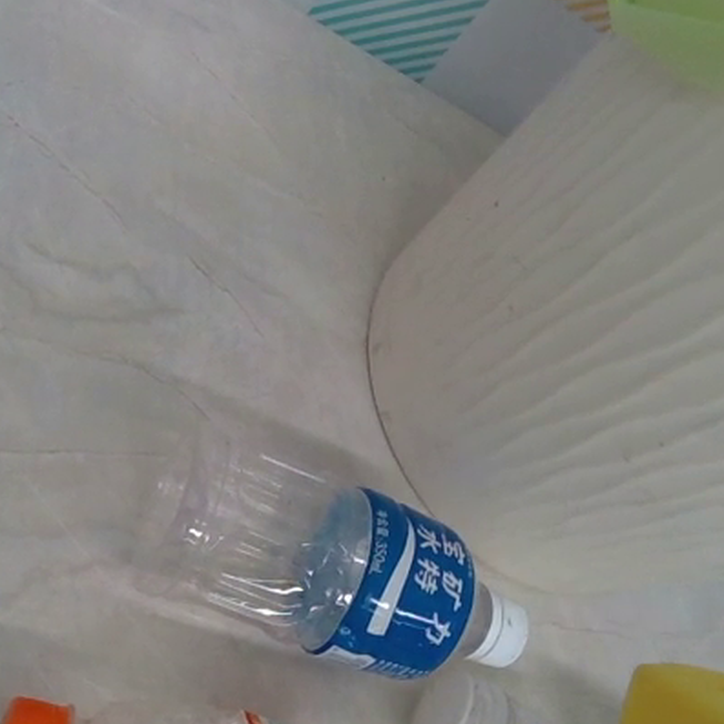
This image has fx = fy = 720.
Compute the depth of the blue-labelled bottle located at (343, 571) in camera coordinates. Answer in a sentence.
The distance between the camera and the blue-labelled bottle located at (343, 571) comes out to 25.2 cm.

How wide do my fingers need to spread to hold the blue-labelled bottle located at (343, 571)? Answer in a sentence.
Measured across, the blue-labelled bottle located at (343, 571) comes to 6.3 cm.

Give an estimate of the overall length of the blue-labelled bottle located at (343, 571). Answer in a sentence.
The longest visible dimension of the blue-labelled bottle located at (343, 571) is 16.1 cm.

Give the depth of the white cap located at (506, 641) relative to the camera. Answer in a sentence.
The white cap located at (506, 641) has a depth from the camera of 28.7 cm.

